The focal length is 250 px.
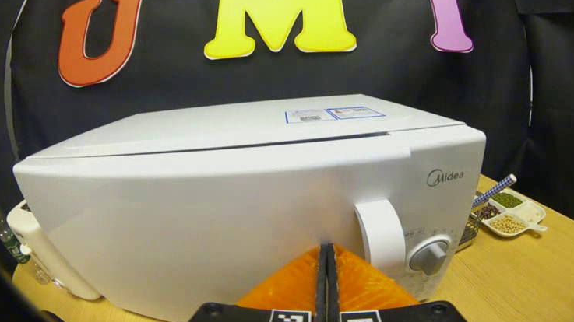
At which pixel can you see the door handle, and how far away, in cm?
(381, 236), 12.2 cm

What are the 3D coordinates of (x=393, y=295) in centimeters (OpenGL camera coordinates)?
(4.1, -6.7, -8.5)

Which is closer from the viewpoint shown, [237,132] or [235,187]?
[235,187]

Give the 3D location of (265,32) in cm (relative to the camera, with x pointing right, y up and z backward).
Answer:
(-6.0, 31.8, -48.2)

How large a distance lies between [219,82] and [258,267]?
1.507 ft

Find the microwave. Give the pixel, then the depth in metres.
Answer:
[241,219], 0.136 metres

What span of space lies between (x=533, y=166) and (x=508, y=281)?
0.690 meters

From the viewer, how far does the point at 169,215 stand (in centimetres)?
13.3

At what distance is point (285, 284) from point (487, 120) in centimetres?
78.0

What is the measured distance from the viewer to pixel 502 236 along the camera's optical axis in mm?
278

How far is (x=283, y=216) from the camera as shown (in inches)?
5.36

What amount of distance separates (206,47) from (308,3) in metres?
0.264

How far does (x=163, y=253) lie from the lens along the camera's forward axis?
0.145 meters

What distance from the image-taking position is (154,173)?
0.124 meters

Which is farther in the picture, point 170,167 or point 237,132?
point 237,132

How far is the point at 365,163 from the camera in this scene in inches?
5.01

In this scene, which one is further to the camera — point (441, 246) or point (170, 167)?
point (441, 246)

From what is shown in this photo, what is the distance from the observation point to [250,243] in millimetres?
143

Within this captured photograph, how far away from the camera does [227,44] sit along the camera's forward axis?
47.9 centimetres
